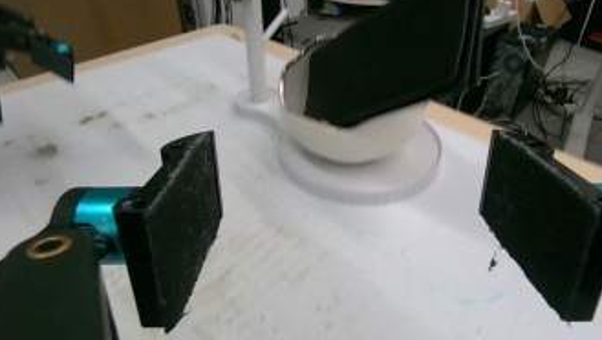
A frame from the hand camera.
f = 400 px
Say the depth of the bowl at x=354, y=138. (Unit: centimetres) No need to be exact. Roughly 32cm
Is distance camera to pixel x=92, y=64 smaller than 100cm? Yes
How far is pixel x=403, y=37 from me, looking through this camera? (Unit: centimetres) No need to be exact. Roughly 28cm
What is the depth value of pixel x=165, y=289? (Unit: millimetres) Roughly 78mm
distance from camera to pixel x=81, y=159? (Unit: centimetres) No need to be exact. Roughly 42cm
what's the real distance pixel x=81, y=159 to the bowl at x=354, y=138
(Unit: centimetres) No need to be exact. Roughly 28cm
